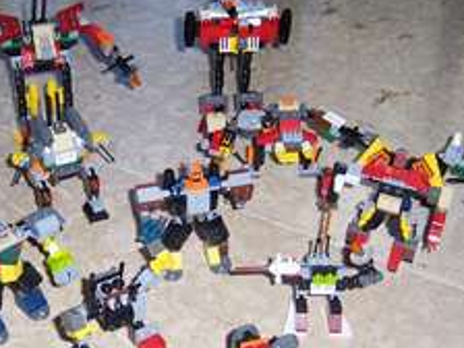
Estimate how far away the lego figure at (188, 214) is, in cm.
59.3
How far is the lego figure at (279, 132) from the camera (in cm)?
66.1
